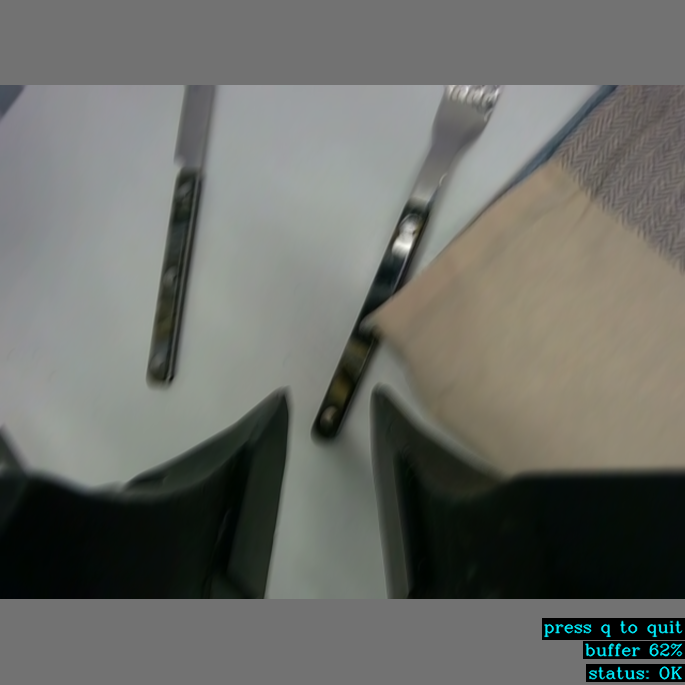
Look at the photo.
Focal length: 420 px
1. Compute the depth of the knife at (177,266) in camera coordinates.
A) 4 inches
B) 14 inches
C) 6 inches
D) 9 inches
D
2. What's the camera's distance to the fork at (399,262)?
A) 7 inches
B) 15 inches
A
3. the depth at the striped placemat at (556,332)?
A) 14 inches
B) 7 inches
B
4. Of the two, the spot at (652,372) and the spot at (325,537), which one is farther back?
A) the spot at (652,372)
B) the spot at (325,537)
B
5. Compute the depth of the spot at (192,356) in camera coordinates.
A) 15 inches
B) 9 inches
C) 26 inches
B
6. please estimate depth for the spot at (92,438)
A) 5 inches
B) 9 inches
B
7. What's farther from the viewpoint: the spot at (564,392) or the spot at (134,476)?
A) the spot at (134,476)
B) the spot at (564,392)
A
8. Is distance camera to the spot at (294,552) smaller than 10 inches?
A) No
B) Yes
B
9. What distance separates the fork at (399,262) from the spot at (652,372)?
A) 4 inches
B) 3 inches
A
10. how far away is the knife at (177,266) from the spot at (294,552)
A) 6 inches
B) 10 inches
A
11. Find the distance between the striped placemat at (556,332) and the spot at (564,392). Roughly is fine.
1 inch
